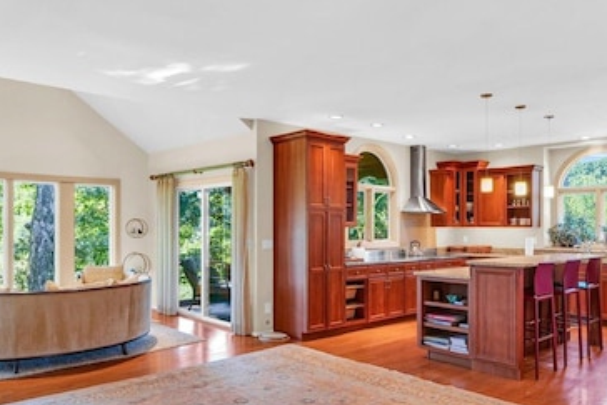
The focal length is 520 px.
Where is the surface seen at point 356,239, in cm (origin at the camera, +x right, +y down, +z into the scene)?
(80, 57, 815)

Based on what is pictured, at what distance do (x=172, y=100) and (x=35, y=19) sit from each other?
2.44 meters

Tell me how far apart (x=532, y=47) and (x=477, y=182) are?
540cm

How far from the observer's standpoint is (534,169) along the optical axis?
8316 mm

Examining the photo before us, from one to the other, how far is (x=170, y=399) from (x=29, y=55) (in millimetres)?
2830

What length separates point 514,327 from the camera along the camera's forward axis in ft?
15.6

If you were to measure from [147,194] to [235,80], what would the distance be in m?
4.55

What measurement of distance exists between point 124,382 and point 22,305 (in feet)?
4.34

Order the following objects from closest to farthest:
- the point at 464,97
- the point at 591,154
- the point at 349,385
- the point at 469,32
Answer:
1. the point at 469,32
2. the point at 349,385
3. the point at 464,97
4. the point at 591,154

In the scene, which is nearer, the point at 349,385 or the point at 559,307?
the point at 349,385

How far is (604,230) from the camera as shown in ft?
26.0

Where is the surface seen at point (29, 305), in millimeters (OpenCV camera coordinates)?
(-2623, 986, 4838)

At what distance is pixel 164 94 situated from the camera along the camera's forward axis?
17.1 feet

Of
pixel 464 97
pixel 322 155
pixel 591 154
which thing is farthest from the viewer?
pixel 591 154

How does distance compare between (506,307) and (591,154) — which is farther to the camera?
(591,154)

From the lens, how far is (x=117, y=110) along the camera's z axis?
769 cm

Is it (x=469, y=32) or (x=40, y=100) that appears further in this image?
(x=40, y=100)

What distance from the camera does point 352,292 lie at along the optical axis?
694 centimetres

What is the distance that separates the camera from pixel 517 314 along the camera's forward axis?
4.75 metres

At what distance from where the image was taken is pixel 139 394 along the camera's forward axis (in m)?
4.12

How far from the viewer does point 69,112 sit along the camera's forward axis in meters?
7.73

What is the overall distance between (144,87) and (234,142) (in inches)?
83.3

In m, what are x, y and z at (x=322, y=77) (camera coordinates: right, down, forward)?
(0.16, -1.10, 4.61)
